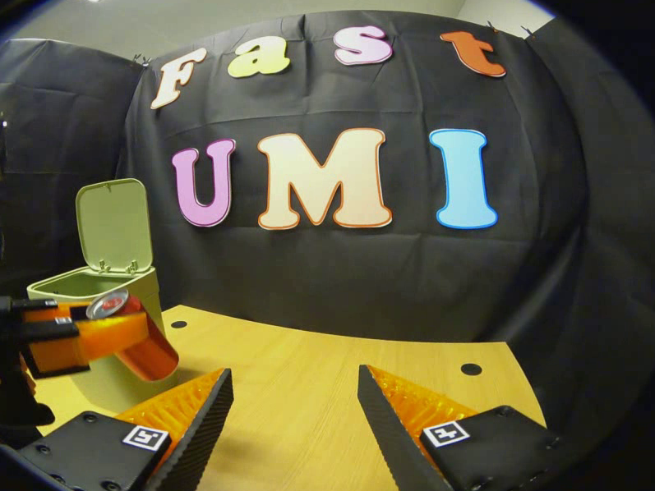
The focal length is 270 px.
A string stretched from pixel (283, 337) to pixel (203, 399) would measure 586 millimeters.
Of pixel (203, 399) and pixel (258, 295), the one nearer the lens is pixel (203, 399).
Pixel (350, 228) has a depth from the camera of 654 millimeters.
